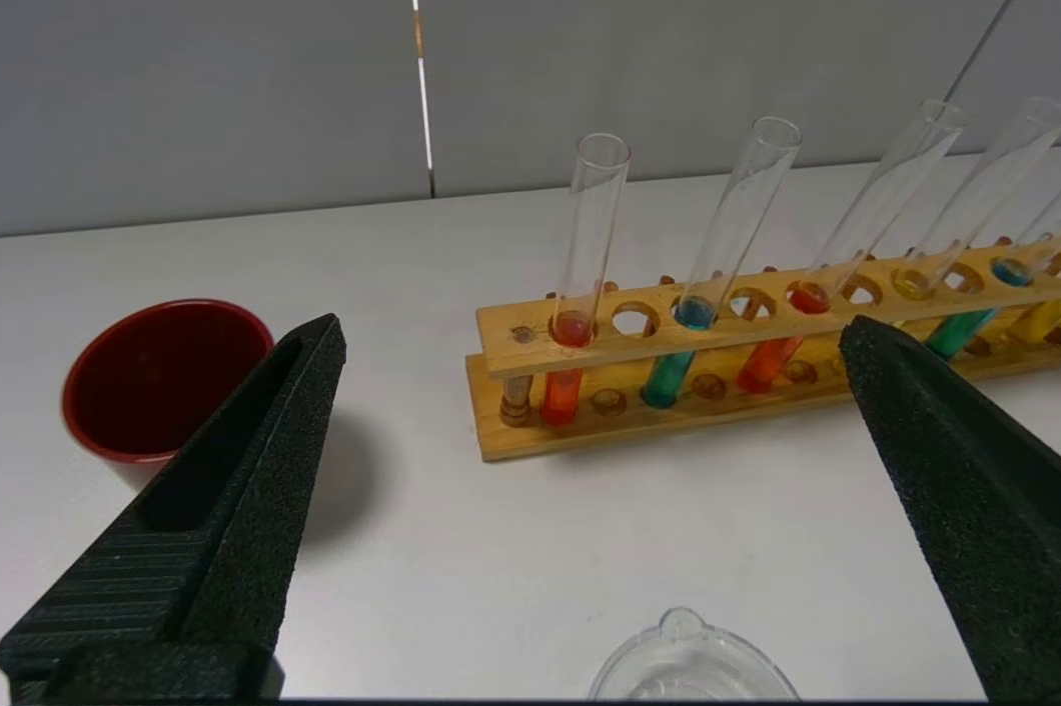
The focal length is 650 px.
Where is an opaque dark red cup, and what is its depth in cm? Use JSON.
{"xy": [170, 358], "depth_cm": 30.1}
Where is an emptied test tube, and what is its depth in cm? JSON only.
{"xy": [771, 146], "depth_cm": 21.7}
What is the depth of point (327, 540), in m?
0.320
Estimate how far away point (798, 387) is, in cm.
37.9
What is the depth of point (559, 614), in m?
0.306
